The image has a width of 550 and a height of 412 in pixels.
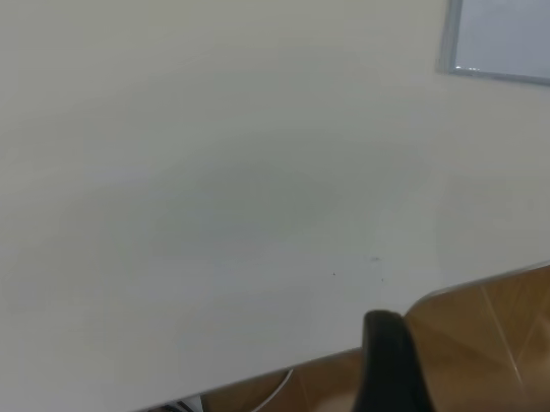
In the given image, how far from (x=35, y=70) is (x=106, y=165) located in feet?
0.367

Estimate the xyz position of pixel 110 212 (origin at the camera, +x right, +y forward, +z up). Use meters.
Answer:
(-0.128, 0.487, -0.005)

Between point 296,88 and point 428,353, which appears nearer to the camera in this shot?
point 296,88

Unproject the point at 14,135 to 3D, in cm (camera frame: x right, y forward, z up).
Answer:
(-21.1, 51.3, 5.7)

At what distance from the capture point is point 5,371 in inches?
17.51

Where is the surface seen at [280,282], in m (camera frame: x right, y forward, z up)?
(0.004, 0.463, -0.057)

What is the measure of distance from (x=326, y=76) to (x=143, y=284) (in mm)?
230

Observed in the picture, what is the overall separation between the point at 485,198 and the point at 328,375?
72.2 cm

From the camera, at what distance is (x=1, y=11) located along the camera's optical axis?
559 mm

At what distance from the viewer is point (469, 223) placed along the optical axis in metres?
0.479

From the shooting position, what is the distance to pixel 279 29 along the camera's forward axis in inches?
21.56

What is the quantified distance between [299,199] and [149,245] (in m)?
0.120

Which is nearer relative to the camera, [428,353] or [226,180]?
[226,180]

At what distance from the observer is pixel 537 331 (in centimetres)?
119.8

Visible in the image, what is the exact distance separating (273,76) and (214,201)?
0.124 meters

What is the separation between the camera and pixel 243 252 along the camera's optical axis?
0.473 metres

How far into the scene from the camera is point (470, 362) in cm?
118.2

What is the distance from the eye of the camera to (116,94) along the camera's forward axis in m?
0.525

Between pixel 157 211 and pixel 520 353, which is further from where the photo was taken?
pixel 520 353

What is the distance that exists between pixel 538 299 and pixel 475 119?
2.714 ft

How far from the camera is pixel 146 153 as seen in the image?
505 mm
